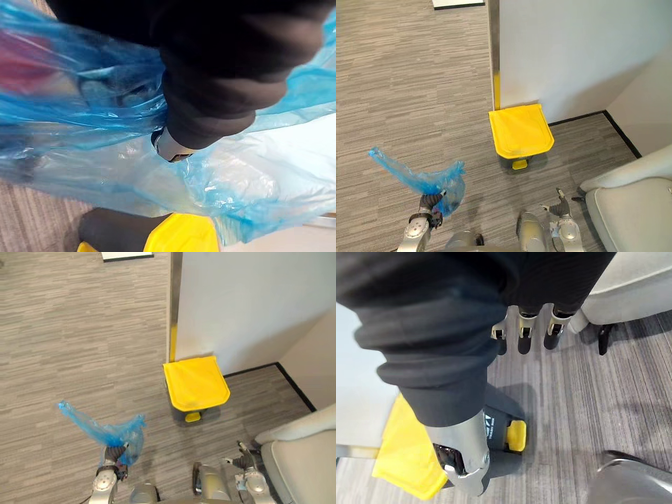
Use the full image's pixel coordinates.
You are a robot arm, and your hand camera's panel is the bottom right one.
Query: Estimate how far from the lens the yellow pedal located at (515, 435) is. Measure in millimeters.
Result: 616
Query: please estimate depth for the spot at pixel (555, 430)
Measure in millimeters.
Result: 610
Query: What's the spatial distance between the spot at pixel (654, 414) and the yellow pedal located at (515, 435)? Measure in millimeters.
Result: 441
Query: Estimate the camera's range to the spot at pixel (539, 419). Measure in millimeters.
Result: 662
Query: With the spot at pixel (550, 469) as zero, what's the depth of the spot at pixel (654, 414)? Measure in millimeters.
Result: -94
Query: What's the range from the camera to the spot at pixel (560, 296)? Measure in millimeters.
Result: 90
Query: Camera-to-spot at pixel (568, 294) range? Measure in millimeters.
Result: 89
